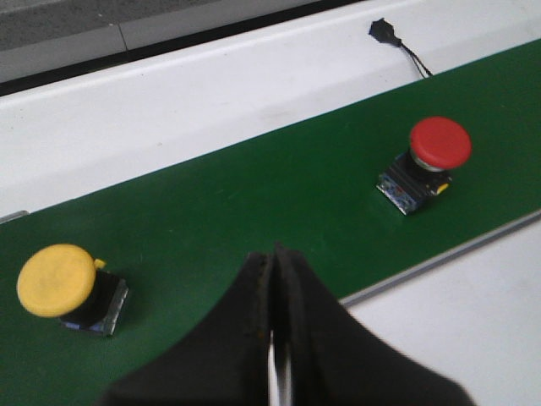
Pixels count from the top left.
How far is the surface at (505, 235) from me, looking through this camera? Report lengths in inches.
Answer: Roughly 15.2in.
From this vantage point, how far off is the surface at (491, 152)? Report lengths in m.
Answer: Somewhere near 0.343m.
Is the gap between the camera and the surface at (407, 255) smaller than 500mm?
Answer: yes
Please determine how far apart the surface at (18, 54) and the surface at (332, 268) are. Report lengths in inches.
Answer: Best guess: 14.3in.
